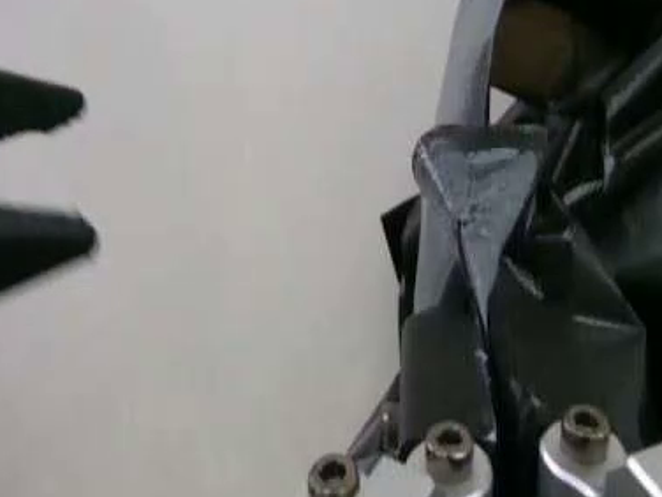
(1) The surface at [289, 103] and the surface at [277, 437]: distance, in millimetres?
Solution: Around 204 mm.
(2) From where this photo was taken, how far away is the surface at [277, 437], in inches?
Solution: The depth is 19 in.
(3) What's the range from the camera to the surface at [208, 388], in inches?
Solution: It's 20 in away.
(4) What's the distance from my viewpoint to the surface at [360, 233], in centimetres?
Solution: I'd estimate 42 cm.
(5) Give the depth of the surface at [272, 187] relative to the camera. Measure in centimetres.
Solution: Its depth is about 45 cm.
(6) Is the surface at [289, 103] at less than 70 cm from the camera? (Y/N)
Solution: Y
